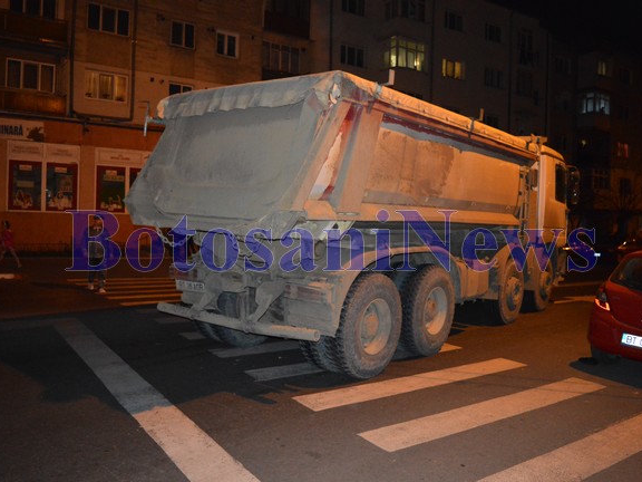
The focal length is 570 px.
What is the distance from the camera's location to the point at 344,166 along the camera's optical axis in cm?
631

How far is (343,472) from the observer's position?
14.0ft

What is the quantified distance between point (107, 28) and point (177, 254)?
2183 centimetres

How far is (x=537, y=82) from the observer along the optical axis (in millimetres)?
44397

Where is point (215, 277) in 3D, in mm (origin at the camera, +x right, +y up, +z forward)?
(-1288, -443, 7055)

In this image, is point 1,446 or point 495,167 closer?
point 1,446

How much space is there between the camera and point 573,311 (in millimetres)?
12111

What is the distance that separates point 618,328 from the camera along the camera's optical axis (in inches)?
276

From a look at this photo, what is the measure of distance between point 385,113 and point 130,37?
23346mm

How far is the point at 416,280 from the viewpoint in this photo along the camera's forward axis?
7.56 m

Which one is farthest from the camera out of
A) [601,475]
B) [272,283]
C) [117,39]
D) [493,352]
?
[117,39]

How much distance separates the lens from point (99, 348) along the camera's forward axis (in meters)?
7.69

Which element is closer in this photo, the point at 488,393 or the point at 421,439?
the point at 421,439

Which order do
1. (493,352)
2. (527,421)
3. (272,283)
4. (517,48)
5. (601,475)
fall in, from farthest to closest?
1. (517,48)
2. (493,352)
3. (272,283)
4. (527,421)
5. (601,475)

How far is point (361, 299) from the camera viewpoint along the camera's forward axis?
6501mm

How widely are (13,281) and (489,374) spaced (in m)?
12.9

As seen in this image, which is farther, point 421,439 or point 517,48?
point 517,48

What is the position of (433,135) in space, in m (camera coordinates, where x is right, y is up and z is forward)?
(1.52, 1.43, 7.78)

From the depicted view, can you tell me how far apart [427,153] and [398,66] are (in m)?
30.0

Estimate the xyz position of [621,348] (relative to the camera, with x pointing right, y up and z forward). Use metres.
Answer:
(3.68, -1.32, 6.96)

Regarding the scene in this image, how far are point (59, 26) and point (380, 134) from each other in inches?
909

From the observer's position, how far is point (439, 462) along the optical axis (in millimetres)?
4512

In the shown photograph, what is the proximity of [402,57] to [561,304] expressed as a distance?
26379 millimetres
